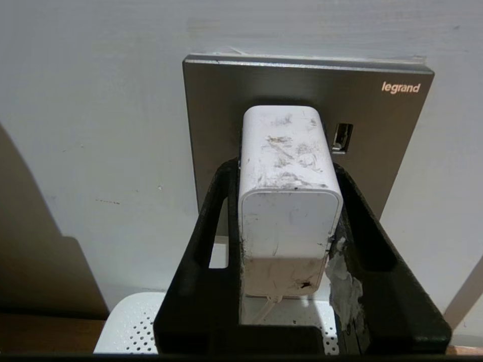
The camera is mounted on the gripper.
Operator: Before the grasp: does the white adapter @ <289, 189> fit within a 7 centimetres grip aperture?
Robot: Yep.
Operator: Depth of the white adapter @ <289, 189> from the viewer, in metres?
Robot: Estimated at 0.092 metres.
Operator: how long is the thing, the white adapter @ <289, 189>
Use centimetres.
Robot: around 7.0 centimetres
